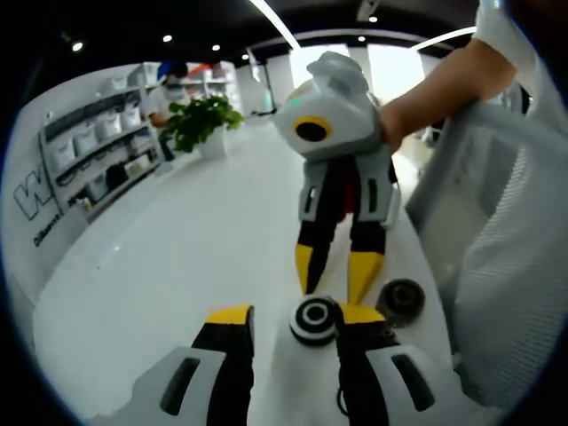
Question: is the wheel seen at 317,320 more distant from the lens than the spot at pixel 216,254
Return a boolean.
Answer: False

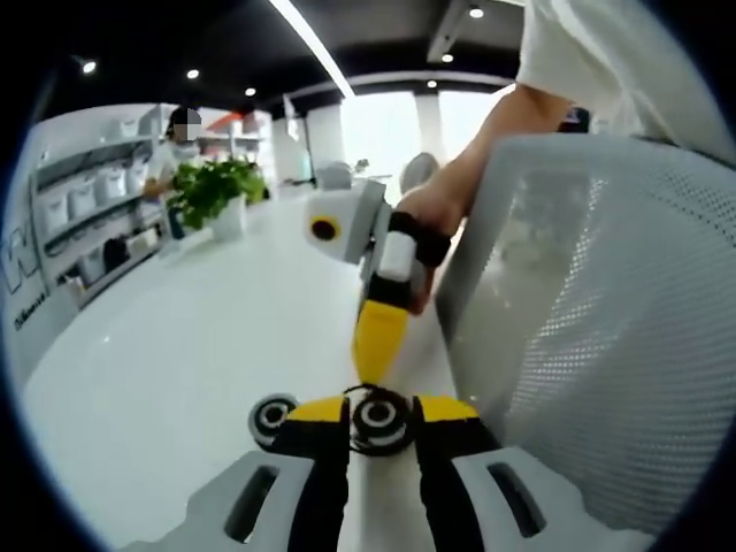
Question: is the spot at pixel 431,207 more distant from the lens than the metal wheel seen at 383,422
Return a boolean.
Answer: True

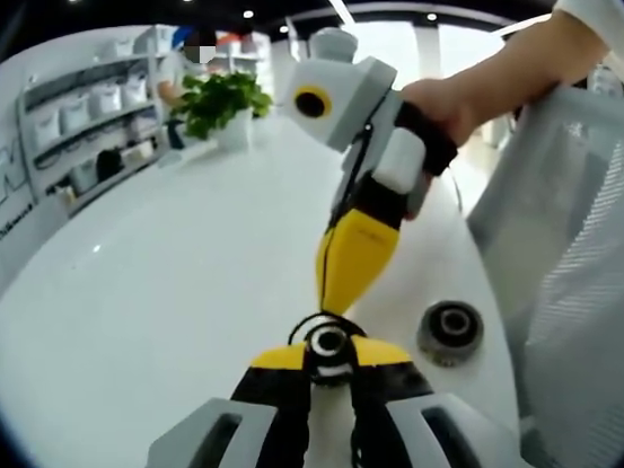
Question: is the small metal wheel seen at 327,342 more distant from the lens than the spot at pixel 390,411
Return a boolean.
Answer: True

